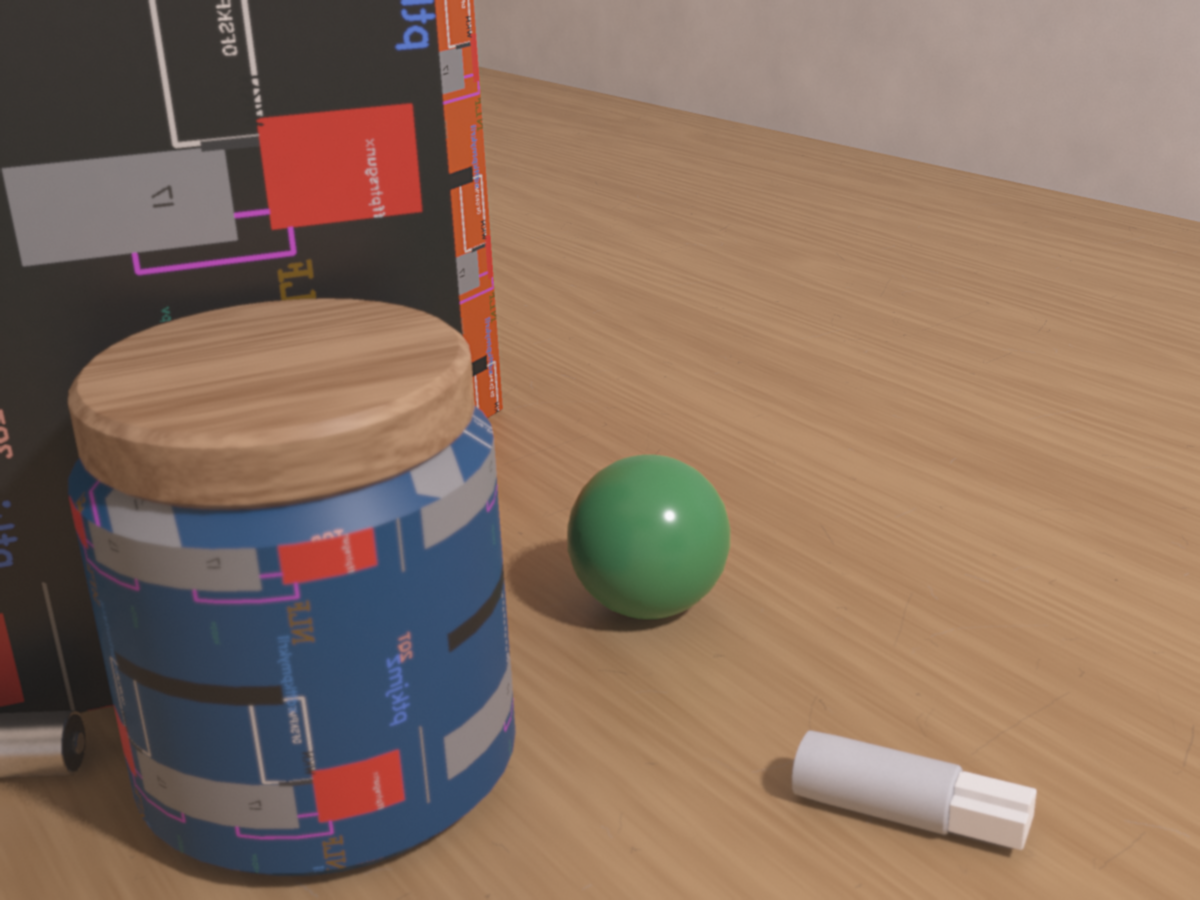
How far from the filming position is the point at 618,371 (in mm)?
536

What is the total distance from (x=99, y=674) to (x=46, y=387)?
0.243 ft

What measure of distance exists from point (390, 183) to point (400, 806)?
13.6 cm

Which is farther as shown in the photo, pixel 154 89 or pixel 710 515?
pixel 710 515

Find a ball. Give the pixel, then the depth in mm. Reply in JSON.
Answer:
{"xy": [648, 536], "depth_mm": 346}

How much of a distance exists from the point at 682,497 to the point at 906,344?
0.755ft

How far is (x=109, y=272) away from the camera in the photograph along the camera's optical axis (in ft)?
0.993

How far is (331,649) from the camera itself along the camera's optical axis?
0.847 ft

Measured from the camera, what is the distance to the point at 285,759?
266 mm

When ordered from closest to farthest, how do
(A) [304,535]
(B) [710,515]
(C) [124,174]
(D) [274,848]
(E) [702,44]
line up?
(A) [304,535] → (D) [274,848] → (C) [124,174] → (B) [710,515] → (E) [702,44]

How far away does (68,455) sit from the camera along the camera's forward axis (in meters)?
0.315

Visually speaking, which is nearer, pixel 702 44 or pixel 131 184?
pixel 131 184

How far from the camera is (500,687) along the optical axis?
0.974 ft

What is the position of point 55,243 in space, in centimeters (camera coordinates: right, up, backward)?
(-11.5, 4.4, -29.7)

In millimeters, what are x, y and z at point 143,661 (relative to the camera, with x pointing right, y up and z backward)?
(-86, -40, -265)

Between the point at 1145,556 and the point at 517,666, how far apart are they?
0.586ft

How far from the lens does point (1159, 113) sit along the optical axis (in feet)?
2.278

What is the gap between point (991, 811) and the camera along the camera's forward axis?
0.280 metres
